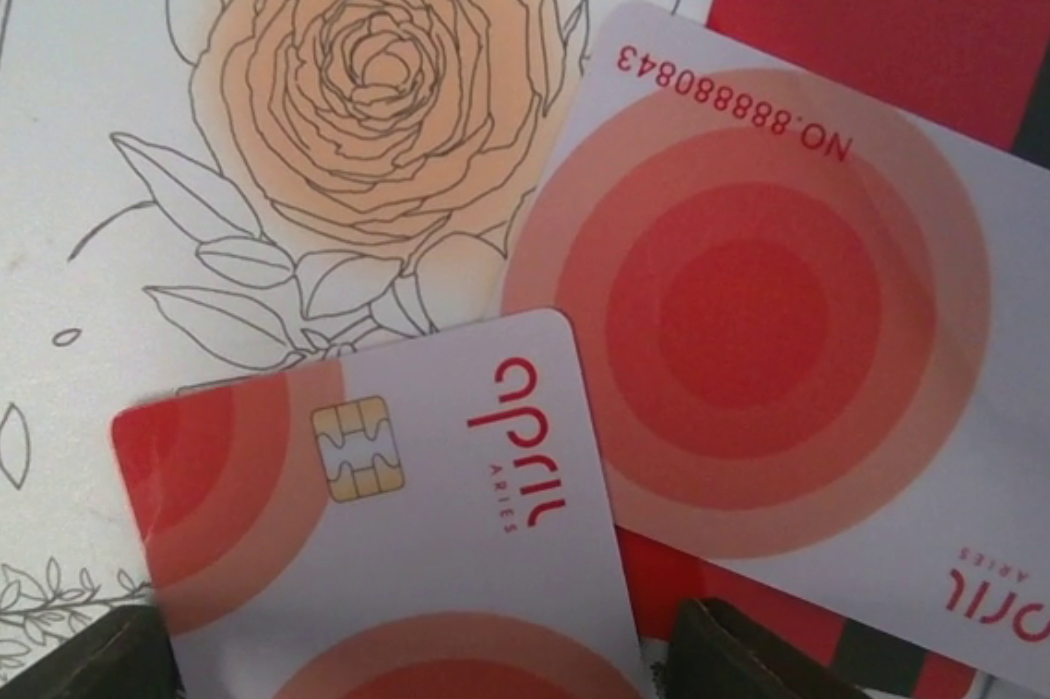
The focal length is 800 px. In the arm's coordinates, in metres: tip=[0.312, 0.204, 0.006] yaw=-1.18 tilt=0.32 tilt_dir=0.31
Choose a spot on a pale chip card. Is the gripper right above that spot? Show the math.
Pale chip card: at (419, 524)
Where the gripper would land: (427, 643)
Error right in the picture ≈ -0.001 m
Error up in the picture ≈ 0.016 m
Picture right, in the arm's axes = (cos(yaw), sin(yaw)) = (cos(-1.18), sin(-1.18)) = (0.381, -0.925)
Picture up, in the arm's axes = (-sin(yaw), cos(yaw)) = (0.925, 0.381)
Move = error right × picture right + error up × picture up = -0.001 × (0.381, -0.925) + 0.016 × (0.925, 0.381) = (0.014, 0.007) m
New position = tip + move = (0.312, 0.204) + (0.014, 0.007) = (0.326, 0.211) m
Distance to move = √(0.014² + 0.007²) = 0.016 m
Lined up (within 0.02 m)? 0.016 < 0.02, so yes
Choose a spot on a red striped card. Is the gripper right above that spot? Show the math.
Red striped card: at (954, 8)
Where the gripper would land: (427, 643)
Error right in the picture ≈ 0.057 m
Error up in the picture ≈ 0.073 m
Picture right, in the arm's axes = (cos(yaw), sin(yaw)) = (cos(-1.18), sin(-1.18)) = (0.381, -0.925)
Picture up, in the arm's axes = (-sin(yaw), cos(yaw)) = (0.925, 0.381)
Move = error right × picture right + error up × picture up = 0.057 × (0.381, -0.925) + 0.073 × (0.925, 0.381) = (0.089, -0.025) m
New position = tip + move = (0.312, 0.204) + (0.089, -0.025) = (0.401, 0.179) m
Distance to move = √(0.089² + (-0.025)²) = 0.092 m
Lined up (within 0.02 m)? 0.092 ≥ 0.02, so no
